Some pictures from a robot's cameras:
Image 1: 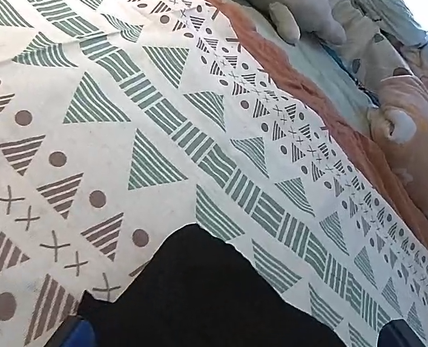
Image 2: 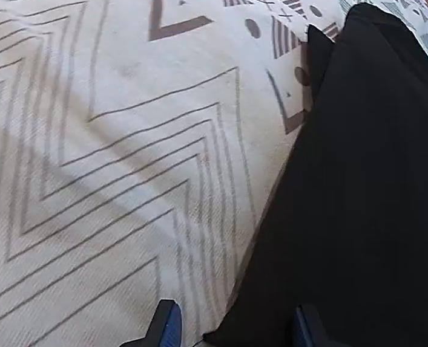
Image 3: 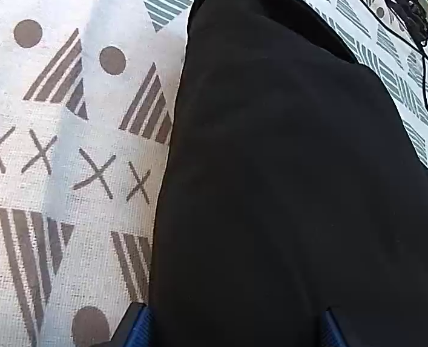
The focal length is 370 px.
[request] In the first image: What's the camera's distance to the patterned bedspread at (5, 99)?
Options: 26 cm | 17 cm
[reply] 26 cm
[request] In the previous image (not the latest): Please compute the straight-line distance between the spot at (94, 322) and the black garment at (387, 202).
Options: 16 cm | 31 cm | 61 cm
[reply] 16 cm
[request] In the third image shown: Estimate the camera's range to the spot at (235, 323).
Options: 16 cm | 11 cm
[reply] 11 cm
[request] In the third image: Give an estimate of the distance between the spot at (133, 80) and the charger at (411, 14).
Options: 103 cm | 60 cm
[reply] 60 cm
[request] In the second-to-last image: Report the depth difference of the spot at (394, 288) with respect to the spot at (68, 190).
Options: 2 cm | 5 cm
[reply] 5 cm
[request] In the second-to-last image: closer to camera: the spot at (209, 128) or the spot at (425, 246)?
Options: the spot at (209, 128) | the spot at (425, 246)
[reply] the spot at (209, 128)
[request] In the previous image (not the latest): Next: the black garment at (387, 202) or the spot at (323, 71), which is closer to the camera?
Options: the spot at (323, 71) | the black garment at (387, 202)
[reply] the black garment at (387, 202)
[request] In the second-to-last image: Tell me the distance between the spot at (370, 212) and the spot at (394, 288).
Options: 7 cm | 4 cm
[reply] 4 cm
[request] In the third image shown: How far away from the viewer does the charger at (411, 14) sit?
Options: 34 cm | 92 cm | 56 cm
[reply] 56 cm
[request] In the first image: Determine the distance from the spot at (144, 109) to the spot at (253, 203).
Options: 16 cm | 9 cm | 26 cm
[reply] 16 cm
